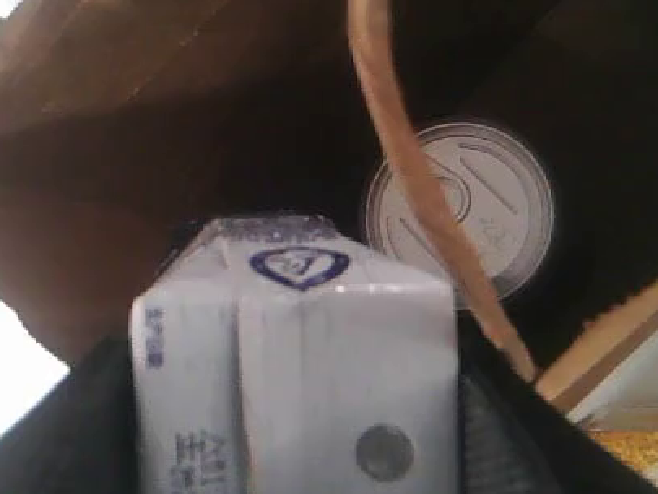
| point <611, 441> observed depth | 264 mm |
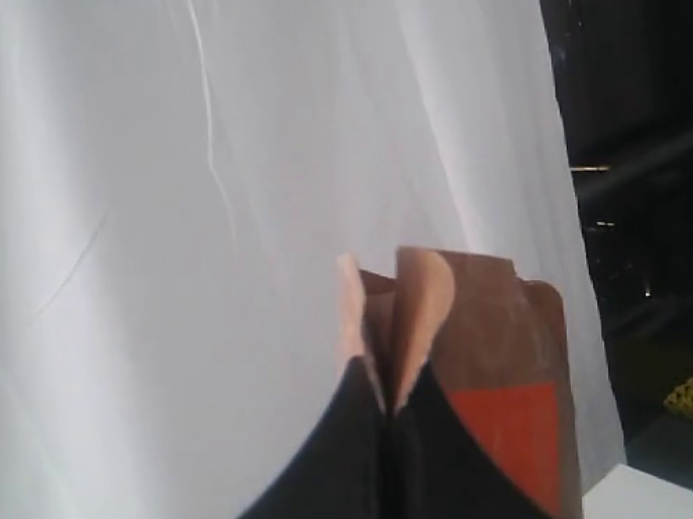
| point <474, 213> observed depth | 782 mm |
